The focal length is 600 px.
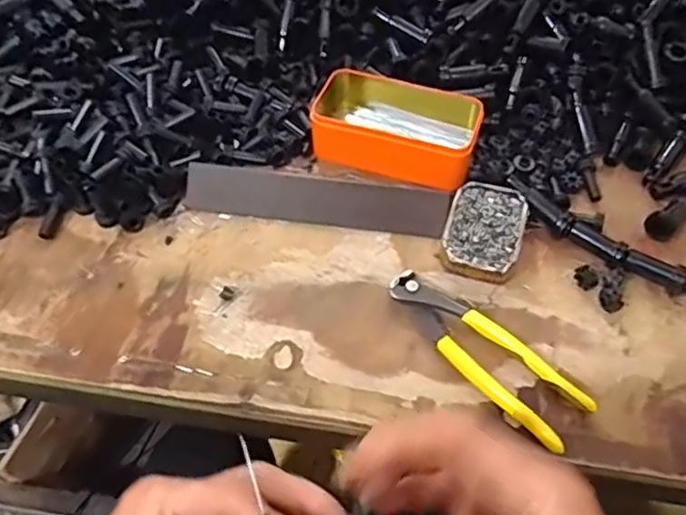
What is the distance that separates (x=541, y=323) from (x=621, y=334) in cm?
5.9

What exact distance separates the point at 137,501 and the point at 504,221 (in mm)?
342

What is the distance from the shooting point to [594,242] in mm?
469

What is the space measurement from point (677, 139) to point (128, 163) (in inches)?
18.96

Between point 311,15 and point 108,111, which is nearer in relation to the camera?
point 108,111

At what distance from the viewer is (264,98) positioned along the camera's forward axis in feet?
1.90

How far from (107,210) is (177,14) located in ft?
0.78

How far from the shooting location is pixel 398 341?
443 millimetres

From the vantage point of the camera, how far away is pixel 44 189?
0.51m

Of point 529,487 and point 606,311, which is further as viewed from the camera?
point 606,311

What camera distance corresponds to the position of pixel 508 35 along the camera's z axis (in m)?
0.57

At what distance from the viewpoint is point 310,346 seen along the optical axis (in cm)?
44.5

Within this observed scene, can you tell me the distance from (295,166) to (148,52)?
180mm

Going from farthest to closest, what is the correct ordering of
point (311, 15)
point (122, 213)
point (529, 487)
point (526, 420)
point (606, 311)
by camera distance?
point (311, 15) → point (122, 213) → point (606, 311) → point (526, 420) → point (529, 487)

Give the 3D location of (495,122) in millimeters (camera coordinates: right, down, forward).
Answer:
(140, -124, 546)

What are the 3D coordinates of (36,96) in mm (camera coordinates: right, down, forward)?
(-265, -140, 550)

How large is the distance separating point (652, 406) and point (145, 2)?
576mm

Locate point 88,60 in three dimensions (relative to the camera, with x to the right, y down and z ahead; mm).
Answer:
(-229, -178, 569)

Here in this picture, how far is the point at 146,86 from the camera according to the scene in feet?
1.82

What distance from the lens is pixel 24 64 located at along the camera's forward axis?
60.0cm

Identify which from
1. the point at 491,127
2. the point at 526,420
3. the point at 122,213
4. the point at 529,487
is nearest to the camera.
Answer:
the point at 529,487

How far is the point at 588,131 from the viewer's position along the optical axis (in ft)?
1.76

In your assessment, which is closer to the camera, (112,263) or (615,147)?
(112,263)
